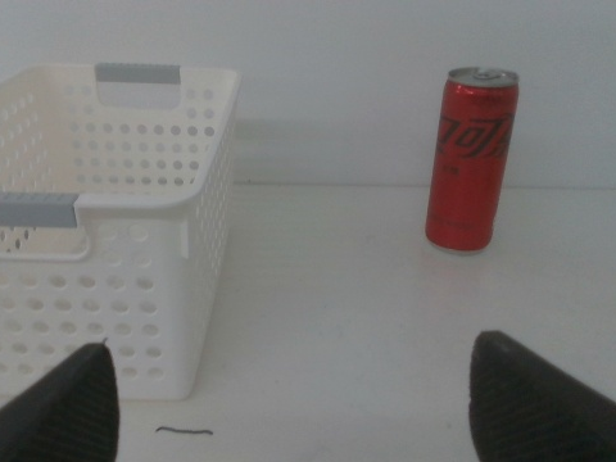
Suppose a fan blew on the dustbin from the side that faces away from the centre of the picture. Which way would it get pushed, right or left? Answer: Right.
Which side should I shove the dustbin from, left or right, so it slides out of the frame across the closer side edge? Answer: Right.
